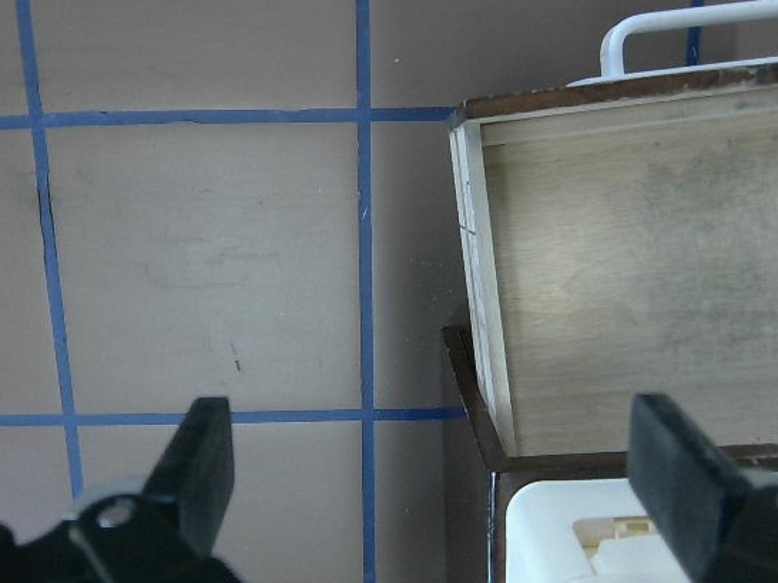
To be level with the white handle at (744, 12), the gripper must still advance 215 millimetres.
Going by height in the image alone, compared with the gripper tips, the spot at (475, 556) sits lower.
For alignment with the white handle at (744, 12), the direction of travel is right.
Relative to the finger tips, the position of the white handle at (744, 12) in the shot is higher.
